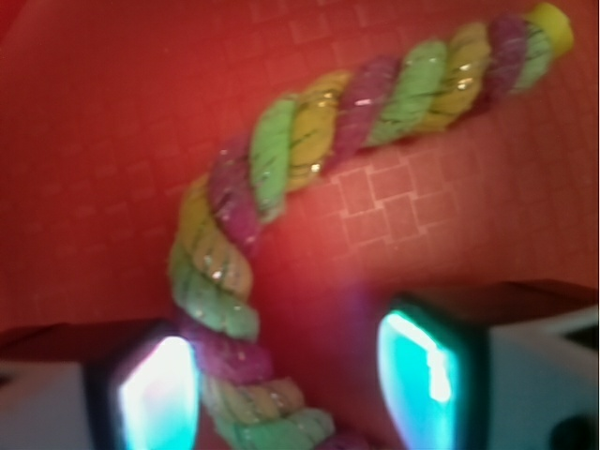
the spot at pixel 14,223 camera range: 3.1in
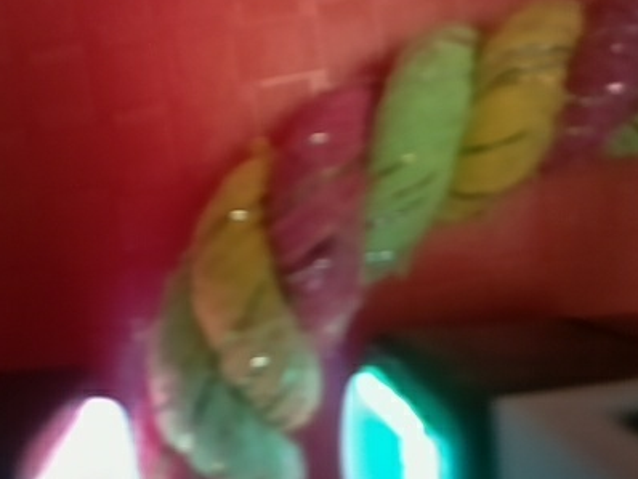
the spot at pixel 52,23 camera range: 2.2in
